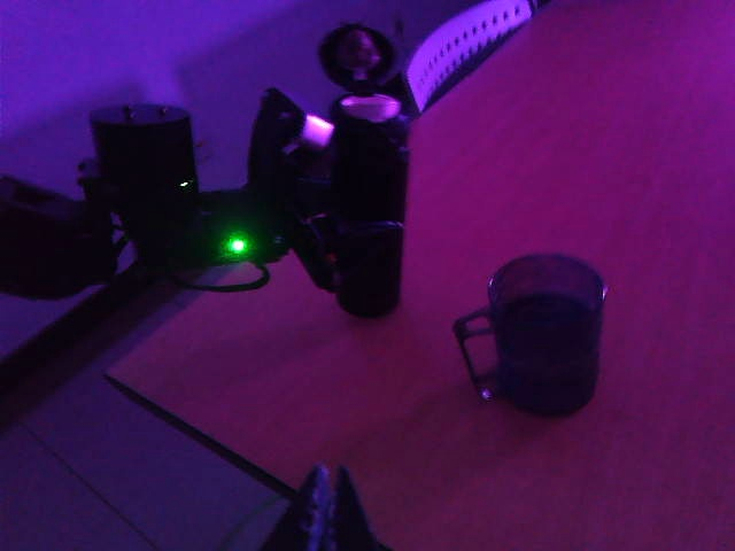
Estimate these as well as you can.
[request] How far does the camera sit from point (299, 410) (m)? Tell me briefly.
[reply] Seen from the camera, point (299, 410) lies at a depth of 0.456 metres.
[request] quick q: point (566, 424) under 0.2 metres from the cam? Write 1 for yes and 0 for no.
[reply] 0
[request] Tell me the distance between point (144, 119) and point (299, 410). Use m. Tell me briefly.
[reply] Measured in 3D, the distance from point (144, 119) to point (299, 410) is 0.261 metres.
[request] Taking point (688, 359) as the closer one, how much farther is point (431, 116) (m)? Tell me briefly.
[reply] In this image, point (431, 116) is behind point (688, 359) by roughly 0.477 metres.
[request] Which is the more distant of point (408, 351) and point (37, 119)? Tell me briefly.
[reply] Of point (408, 351) and point (37, 119), the one with the larger depth is point (37, 119).
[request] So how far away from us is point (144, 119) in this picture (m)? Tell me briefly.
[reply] The camera sees point (144, 119) at a depth of 0.338 metres.
